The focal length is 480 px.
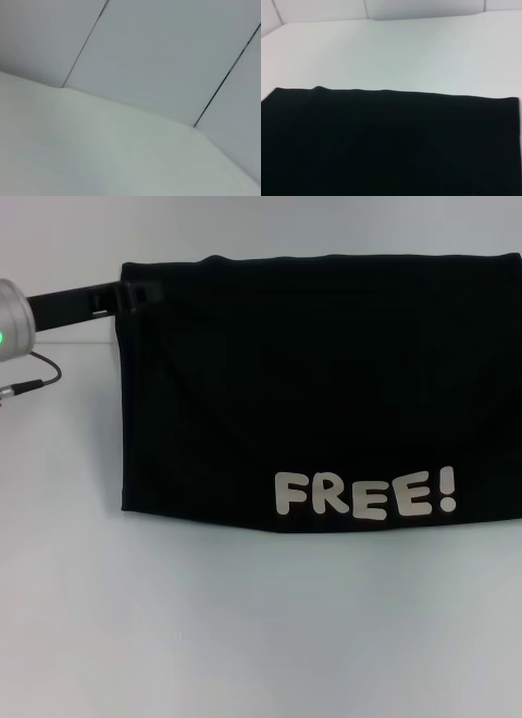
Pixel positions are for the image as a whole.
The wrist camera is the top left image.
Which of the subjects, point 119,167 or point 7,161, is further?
point 119,167

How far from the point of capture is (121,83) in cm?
100.1

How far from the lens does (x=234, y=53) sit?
1102 mm

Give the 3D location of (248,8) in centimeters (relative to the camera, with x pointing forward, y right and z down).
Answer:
(105.1, 24.8, -18.8)

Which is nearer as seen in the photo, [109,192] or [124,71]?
[109,192]

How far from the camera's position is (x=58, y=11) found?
2.809 ft

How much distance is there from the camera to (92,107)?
0.914m

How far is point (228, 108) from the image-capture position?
1.116 metres

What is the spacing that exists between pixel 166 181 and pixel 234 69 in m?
0.432

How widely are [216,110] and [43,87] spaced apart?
44.3 cm

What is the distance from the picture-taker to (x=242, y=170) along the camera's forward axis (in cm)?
105.9

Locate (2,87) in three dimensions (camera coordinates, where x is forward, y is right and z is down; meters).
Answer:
(0.779, -0.207, -0.017)

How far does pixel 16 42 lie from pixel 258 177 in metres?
0.571

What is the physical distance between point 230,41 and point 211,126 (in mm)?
200

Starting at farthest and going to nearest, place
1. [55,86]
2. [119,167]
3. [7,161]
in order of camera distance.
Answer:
[55,86], [119,167], [7,161]

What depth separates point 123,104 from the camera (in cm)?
103.0

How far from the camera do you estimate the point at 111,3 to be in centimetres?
89.7

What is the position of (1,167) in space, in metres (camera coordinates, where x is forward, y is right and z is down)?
(0.556, -0.150, 0.080)

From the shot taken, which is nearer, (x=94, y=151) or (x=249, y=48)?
(x=94, y=151)

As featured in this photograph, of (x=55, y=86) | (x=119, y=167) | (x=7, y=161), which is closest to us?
(x=7, y=161)

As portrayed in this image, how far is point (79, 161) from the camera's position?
67.5cm

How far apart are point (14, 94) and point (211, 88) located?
516mm

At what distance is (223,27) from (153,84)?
0.629 ft
